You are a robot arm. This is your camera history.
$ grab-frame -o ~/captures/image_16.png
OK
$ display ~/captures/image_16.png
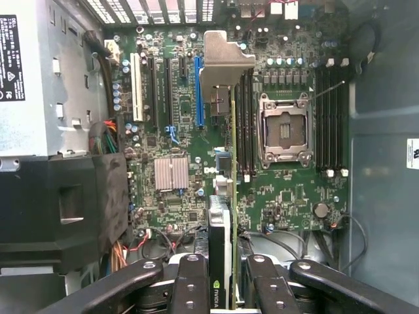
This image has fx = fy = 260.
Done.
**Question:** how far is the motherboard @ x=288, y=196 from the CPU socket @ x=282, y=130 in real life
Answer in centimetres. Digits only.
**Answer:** 9.3

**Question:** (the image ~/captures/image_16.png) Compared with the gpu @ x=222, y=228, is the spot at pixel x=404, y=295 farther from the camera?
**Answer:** yes

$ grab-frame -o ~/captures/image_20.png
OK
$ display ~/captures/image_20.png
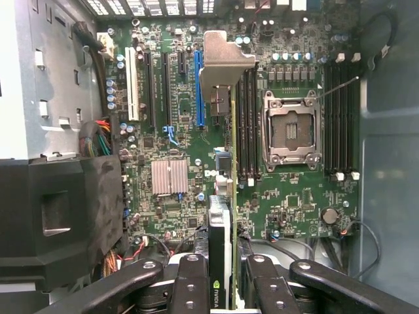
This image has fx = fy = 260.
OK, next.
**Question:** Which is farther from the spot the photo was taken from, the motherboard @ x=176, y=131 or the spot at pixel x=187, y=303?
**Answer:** motherboard @ x=176, y=131

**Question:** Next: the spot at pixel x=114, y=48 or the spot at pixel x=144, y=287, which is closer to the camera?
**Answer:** spot at pixel x=144, y=287

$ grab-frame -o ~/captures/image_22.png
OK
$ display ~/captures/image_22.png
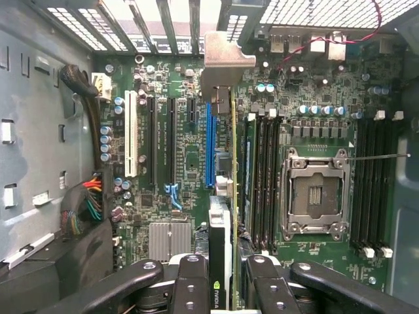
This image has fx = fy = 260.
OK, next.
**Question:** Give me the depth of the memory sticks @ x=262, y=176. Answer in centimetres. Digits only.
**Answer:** 27.4

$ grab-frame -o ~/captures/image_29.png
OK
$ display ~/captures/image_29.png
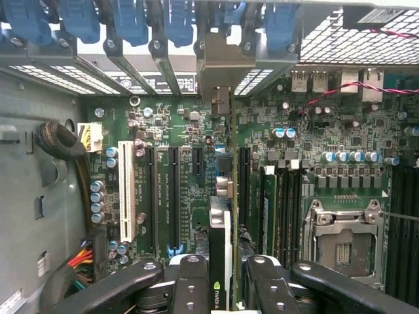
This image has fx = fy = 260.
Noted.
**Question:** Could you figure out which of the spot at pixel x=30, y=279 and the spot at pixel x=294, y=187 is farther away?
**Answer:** spot at pixel x=294, y=187

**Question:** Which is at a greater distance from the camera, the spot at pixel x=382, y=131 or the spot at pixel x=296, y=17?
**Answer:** spot at pixel x=382, y=131

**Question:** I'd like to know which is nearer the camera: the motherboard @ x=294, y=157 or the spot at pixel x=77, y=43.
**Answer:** spot at pixel x=77, y=43

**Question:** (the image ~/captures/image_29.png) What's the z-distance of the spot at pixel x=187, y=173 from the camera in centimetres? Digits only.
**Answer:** 22.9

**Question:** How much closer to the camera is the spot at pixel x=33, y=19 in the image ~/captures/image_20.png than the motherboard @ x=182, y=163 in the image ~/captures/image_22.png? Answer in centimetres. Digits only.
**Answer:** 8.0

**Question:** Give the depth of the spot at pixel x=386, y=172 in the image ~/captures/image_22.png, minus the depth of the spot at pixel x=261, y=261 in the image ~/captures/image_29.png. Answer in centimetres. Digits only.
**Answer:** 17.2

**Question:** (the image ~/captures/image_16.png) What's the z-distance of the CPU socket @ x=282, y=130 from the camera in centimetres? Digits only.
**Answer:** 35.3

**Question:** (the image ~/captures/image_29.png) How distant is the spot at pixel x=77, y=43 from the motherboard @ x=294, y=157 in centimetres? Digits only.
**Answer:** 18.5

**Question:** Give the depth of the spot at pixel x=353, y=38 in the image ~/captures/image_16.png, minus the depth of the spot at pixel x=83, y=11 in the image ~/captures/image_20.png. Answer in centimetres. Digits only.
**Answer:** 5.8

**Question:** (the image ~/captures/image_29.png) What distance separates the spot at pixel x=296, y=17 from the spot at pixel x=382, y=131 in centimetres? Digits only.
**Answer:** 17.3

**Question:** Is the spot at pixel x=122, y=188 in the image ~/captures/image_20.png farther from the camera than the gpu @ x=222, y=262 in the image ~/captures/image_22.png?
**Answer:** yes

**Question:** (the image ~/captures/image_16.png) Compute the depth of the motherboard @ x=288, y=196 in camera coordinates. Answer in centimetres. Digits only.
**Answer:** 36.3

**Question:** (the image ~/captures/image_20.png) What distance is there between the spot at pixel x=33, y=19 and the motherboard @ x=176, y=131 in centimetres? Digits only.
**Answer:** 17.6

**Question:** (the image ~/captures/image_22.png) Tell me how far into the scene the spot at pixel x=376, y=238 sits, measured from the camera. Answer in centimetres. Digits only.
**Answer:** 28.5

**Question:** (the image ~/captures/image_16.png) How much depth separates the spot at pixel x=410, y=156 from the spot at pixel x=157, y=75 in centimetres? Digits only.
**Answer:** 8.6

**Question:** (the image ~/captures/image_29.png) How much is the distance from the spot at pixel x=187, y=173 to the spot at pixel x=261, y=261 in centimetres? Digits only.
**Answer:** 13.3

